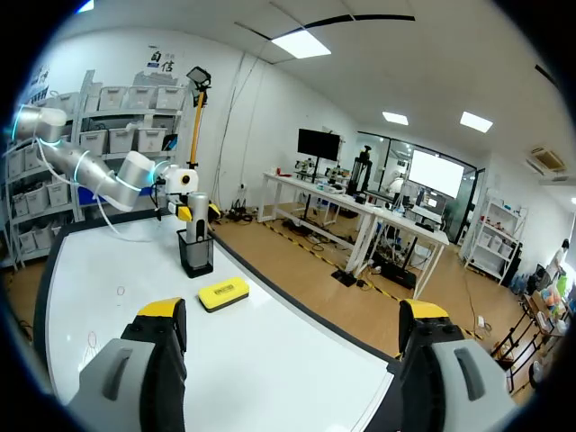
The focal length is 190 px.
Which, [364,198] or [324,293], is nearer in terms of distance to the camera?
[324,293]

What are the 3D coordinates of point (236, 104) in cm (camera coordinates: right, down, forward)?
(-82.0, -167.8, 230.4)

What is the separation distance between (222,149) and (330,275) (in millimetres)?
2195

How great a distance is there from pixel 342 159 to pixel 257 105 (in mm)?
3206

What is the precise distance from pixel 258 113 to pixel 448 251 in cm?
473.5

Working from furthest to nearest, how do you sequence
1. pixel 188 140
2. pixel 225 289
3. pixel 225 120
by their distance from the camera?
1. pixel 225 120
2. pixel 188 140
3. pixel 225 289

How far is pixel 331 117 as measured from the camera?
4.057 m

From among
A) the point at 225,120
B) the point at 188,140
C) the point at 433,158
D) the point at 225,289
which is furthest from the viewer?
the point at 225,120

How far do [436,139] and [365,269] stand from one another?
4.521 meters

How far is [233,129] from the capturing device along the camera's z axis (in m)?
2.456

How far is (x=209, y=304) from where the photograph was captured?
315mm

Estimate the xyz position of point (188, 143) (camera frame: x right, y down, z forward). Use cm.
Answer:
(-133.8, -98.7, 203.3)

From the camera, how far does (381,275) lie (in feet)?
6.620

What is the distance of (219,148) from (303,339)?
266.9 cm

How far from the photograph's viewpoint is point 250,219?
9.354 ft

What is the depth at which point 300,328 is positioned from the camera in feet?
1.100

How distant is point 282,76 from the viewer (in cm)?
262.2

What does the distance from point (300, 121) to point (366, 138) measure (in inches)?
112.56

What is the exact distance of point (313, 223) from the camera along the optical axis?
3.162m

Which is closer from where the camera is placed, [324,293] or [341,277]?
[324,293]

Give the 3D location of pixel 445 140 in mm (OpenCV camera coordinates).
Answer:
(4049, -2115, 3495)

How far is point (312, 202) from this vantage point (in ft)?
13.572

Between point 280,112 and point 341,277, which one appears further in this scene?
point 280,112
